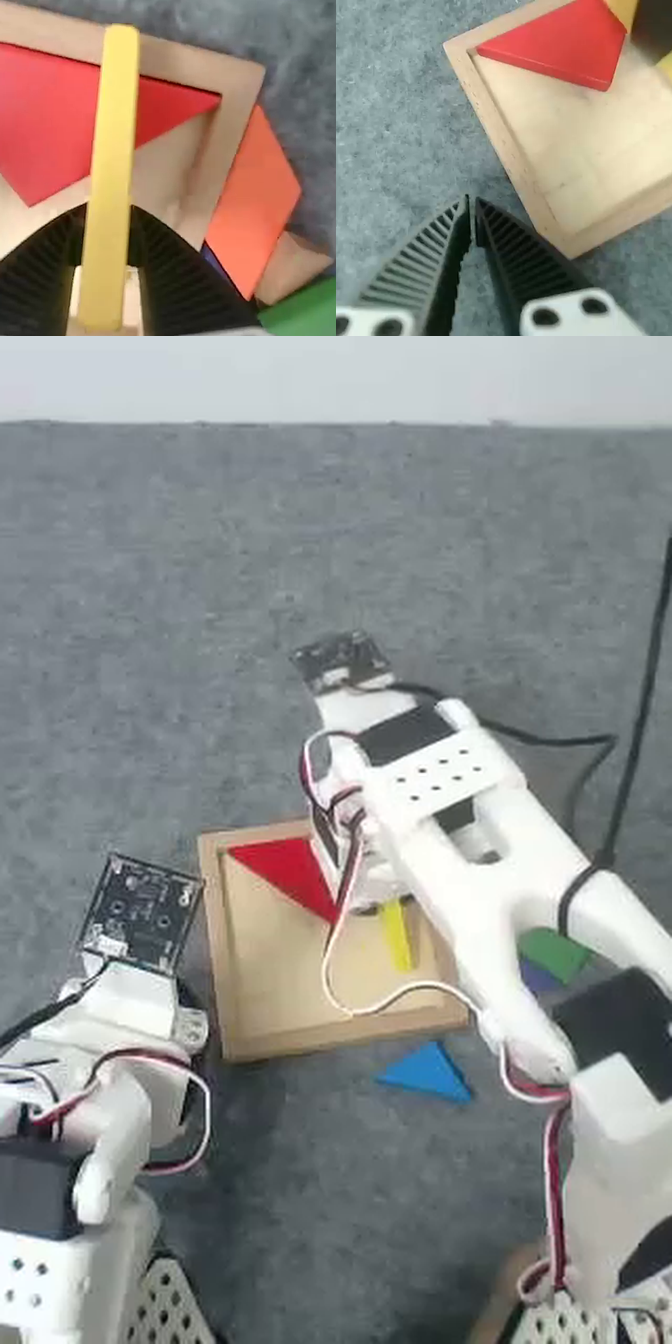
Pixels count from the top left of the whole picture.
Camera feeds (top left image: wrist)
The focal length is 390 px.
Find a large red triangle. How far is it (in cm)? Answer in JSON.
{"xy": [22, 111], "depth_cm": 11.8}
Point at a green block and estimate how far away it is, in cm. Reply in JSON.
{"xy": [311, 314], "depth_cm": 13.7}
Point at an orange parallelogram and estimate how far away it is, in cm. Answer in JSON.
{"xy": [255, 196], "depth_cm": 12.6}
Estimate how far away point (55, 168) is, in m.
0.124
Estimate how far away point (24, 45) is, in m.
0.109
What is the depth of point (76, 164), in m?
0.123
